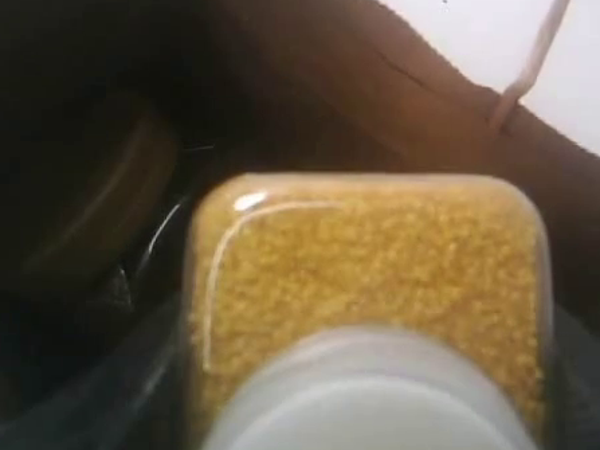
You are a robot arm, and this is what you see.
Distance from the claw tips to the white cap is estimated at 5.2 cm.
